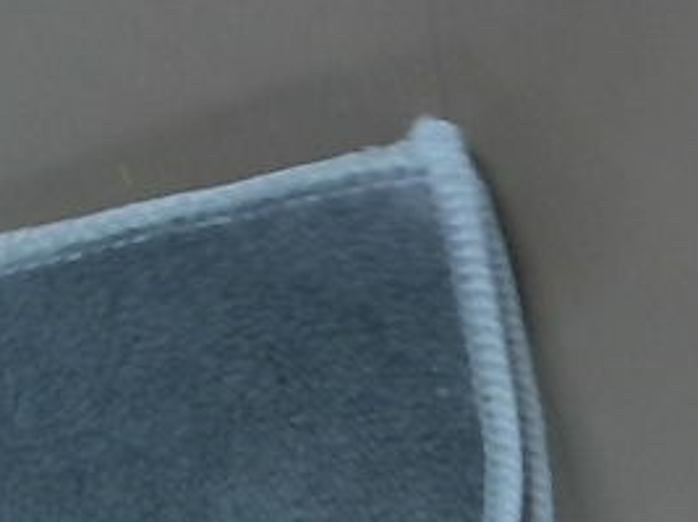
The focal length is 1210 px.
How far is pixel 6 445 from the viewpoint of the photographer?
0.206 metres

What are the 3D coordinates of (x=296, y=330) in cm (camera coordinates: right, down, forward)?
(-0.9, 1.1, 19.9)

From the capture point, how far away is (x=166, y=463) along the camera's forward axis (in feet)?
0.666

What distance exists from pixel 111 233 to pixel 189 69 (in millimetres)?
31

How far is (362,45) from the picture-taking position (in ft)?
0.647

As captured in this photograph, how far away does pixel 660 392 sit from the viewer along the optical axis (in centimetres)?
20.7

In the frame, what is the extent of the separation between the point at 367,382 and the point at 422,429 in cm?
1.2

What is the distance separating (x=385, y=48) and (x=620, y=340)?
0.063 meters

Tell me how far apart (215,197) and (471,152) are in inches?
1.70

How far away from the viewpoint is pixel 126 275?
20.1cm

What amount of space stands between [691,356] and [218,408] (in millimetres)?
80

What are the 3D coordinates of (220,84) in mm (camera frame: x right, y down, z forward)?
(-22, -30, 202)

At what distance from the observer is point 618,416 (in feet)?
0.686

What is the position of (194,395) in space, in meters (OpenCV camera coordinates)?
(-0.026, 0.022, 0.202)

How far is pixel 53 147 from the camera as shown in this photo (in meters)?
0.208

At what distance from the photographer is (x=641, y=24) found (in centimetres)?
19.1

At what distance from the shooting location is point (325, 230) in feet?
0.649
